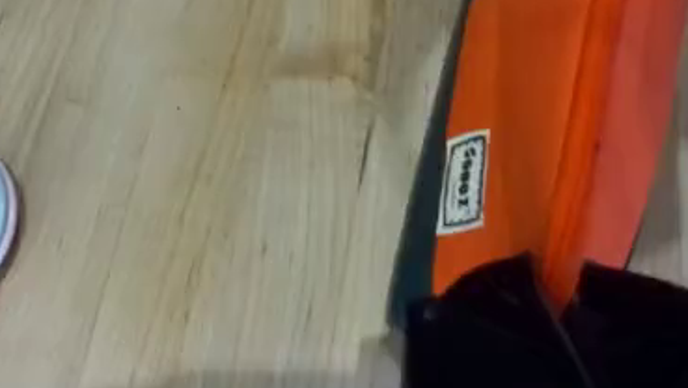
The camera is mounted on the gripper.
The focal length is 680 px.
Of point (170, 118) and point (532, 96), the shallower in depth is point (532, 96).
The range offset of point (263, 215) beyond point (608, 109) is ten centimetres.
Along the optical axis, point (327, 69) is offset behind point (364, 349) by five centimetres.
The range from the camera to point (327, 133) is twenty-nine centimetres.
